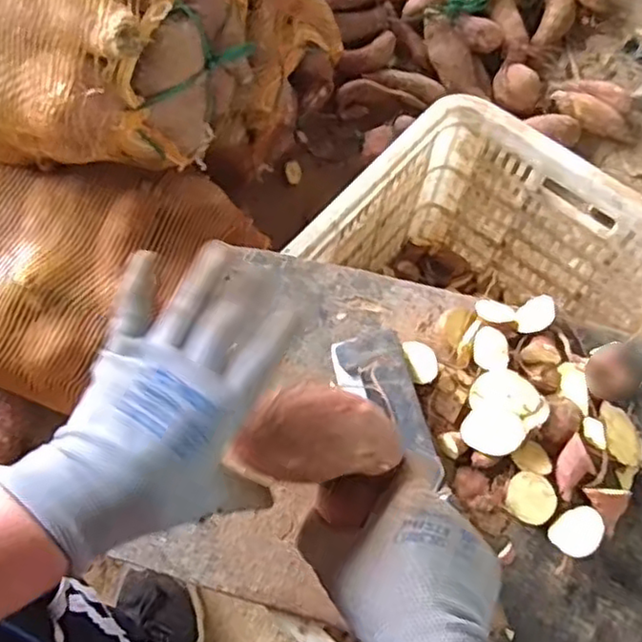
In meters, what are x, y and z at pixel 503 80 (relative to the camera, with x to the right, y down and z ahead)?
(0.275, -0.370, 1.046)

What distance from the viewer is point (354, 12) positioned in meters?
1.060

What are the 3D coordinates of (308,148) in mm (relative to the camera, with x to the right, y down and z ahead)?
(-23, -265, 1023)

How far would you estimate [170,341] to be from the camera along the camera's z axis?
346 mm

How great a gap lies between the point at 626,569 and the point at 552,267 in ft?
1.326

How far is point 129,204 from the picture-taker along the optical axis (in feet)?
2.273

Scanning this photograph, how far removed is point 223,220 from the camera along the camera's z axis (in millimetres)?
746

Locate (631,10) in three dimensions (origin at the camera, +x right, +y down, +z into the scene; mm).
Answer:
(520, -528, 1169)

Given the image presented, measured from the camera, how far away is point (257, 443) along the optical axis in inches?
14.75

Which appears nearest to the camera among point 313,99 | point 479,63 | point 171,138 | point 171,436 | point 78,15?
point 171,436

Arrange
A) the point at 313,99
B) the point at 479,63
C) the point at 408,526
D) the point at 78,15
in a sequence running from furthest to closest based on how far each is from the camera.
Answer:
the point at 479,63
the point at 313,99
the point at 78,15
the point at 408,526

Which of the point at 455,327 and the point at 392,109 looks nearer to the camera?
the point at 455,327

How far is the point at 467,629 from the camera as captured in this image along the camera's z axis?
34.5 centimetres

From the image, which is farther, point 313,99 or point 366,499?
point 313,99

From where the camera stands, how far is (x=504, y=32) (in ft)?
3.461

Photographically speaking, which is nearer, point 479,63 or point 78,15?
point 78,15

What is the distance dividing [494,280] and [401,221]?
158 millimetres

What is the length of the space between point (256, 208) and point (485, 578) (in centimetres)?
73.3

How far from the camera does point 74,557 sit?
1.010 feet

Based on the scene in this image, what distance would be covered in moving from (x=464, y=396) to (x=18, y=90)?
476 millimetres

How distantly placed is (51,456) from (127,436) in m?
0.038

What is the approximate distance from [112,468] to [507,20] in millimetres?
991

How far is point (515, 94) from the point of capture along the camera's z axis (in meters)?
1.033
